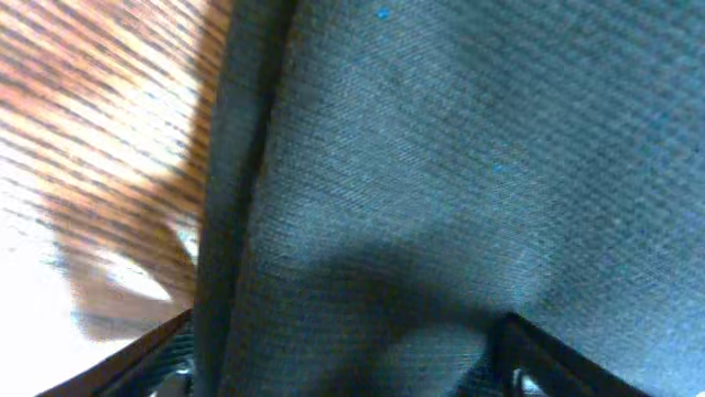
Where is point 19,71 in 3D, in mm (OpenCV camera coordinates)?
(-60, -23, 64)

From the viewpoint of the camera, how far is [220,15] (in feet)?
0.236

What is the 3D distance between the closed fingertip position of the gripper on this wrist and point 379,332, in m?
0.010

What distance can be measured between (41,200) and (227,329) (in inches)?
1.87

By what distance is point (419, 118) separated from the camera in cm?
7.4

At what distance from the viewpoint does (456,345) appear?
90 mm

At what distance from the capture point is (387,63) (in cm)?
6.9

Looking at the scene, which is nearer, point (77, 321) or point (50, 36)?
point (50, 36)

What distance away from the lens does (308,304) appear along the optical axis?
8.2 cm

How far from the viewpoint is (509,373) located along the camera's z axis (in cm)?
8.6

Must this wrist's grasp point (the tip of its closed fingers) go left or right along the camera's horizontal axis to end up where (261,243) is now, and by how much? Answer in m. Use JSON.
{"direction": "left", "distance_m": 0.019}

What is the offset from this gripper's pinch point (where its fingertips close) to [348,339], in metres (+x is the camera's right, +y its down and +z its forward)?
(0.000, 0.000, -0.008)

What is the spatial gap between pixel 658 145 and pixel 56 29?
120 millimetres

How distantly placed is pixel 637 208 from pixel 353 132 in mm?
67

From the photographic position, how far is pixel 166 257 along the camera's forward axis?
0.283 feet

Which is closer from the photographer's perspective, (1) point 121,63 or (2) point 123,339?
(1) point 121,63

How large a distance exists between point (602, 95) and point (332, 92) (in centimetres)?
5.5

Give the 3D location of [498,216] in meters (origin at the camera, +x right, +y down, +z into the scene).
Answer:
(0.033, 0.004, 0.082)

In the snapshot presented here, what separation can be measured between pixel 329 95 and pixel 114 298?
0.071 metres

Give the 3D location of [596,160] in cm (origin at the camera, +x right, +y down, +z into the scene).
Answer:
(5.3, -0.9, 7.8)

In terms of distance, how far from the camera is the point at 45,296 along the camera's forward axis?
7.9 centimetres

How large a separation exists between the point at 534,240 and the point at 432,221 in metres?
0.026

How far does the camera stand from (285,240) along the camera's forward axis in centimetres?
7.6
